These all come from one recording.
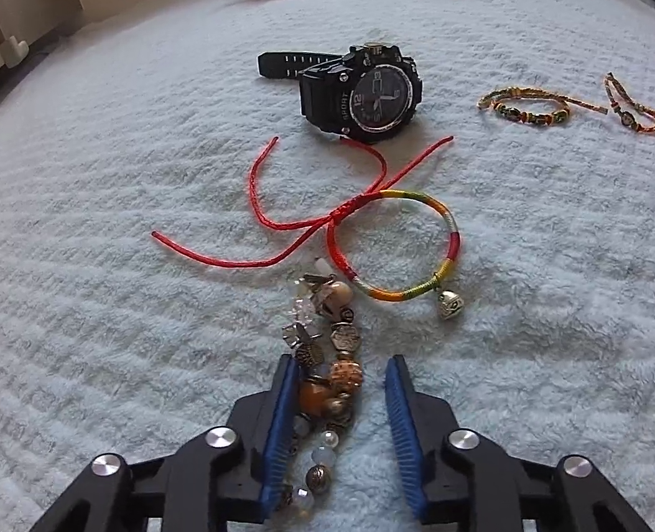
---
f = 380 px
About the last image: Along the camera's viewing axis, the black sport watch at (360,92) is 7.0 in out.
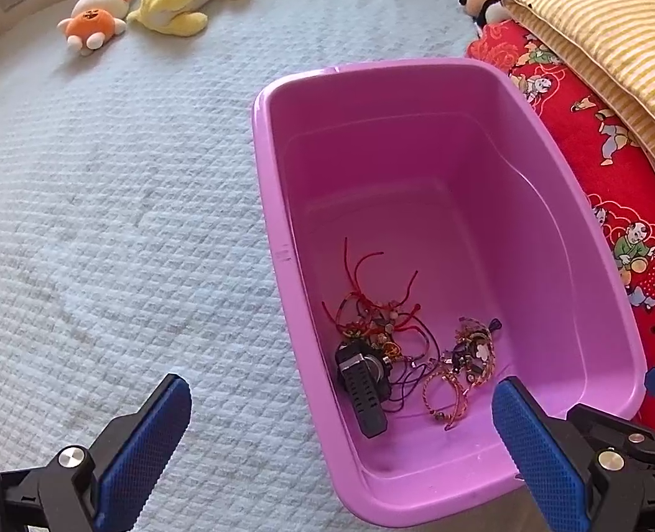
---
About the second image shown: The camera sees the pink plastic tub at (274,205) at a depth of 10.2 in.
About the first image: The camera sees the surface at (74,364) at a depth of 5.1 in.
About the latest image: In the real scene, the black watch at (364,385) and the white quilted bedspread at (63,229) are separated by 18.4 in, point to point.
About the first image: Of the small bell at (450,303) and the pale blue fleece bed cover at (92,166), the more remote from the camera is the pale blue fleece bed cover.
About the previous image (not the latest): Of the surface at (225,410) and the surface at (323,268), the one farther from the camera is the surface at (323,268).
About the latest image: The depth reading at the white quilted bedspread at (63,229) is 18.0 in.
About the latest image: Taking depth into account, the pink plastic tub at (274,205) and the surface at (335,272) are 7.5 in apart.
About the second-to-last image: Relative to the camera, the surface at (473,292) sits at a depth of 5.0 in.
